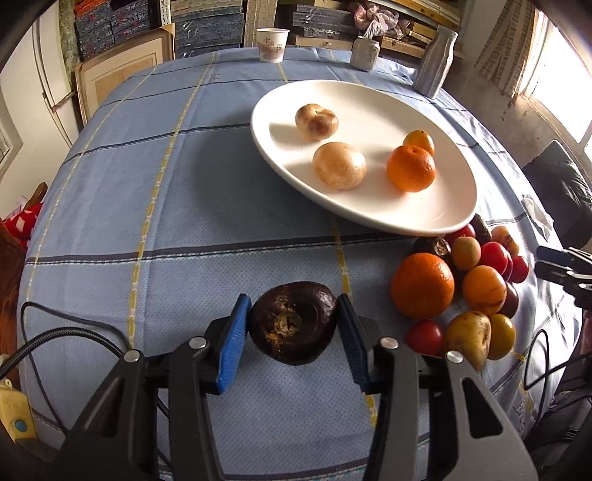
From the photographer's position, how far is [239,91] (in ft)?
0.966

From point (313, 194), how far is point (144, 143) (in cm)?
22.9

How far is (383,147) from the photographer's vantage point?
235 mm

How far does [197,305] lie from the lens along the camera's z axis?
14.1 cm

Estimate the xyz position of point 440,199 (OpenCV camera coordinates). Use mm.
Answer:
(157, -48, 202)

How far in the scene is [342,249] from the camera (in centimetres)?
17.3

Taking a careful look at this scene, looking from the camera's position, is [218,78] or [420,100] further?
[420,100]

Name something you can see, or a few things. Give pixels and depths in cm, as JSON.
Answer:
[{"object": "dark brown fruit", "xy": [294, 322], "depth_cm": 9.8}, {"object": "white plate", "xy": [437, 207], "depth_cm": 19.5}, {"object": "blue tablecloth", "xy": [155, 192], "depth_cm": 18.4}]

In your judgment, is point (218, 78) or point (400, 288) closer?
point (400, 288)

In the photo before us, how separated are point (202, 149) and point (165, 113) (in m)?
0.130

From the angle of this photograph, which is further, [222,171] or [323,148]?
[222,171]

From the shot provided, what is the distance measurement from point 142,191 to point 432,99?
2.089 ft

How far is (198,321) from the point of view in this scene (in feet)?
0.445

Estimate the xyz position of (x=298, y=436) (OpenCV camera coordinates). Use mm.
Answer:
(3, 116, 101)

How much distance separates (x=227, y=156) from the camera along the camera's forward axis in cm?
21.3

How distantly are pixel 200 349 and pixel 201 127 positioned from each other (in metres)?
0.258

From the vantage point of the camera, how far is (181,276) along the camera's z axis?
5.88 inches

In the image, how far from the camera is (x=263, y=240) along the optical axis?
6.70 inches
